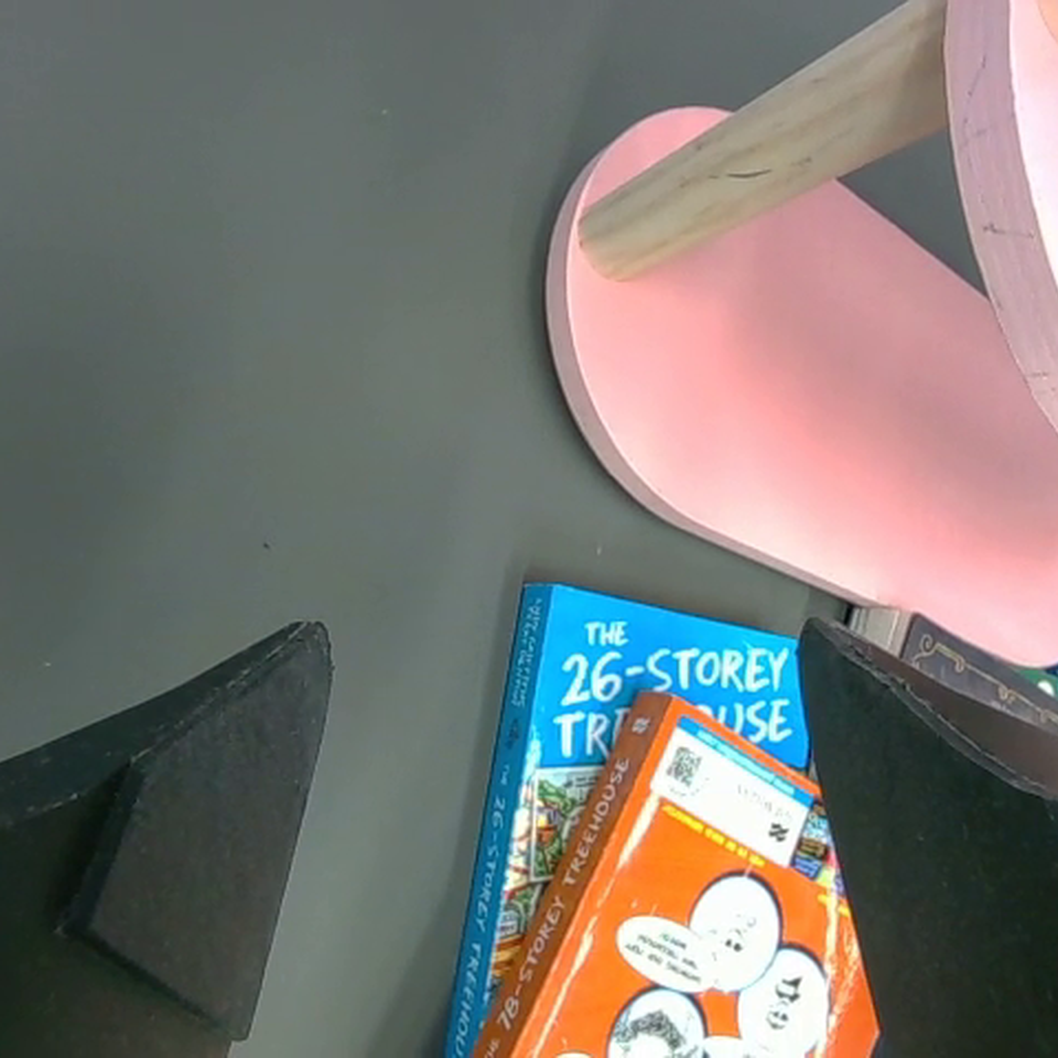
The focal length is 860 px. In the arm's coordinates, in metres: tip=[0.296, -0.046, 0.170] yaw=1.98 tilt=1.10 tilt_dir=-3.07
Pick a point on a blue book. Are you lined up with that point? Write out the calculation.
Blue book: pixel (591, 649)
Where the gripper would land, going straight down: (303, 642)
Offset right in the image ~ 0.098 m
Offset up in the image ~ -0.002 m
Image right, in the arm's axes = (cos(yaw), sin(yaw)) = (cos(1.98), sin(1.98)) = (-0.398, 0.917)
Image up, in the arm's axes = (-sin(yaw), cos(yaw)) = (-0.917, -0.398)
Move = offset right * image right + offset up * image up = 0.098 * (-0.398, 0.917) + (-0.002) * (-0.917, -0.398) = (-0.037, 0.091) m
Goal = tip + move = (0.296, -0.046) + (-0.037, 0.091) = (0.259, 0.045) m
Distance to move = sqrt((-0.037)**2 + 0.091**2) = 0.098 m
Lined up (within 0.02 m)? 0.098 >= 0.02, so no
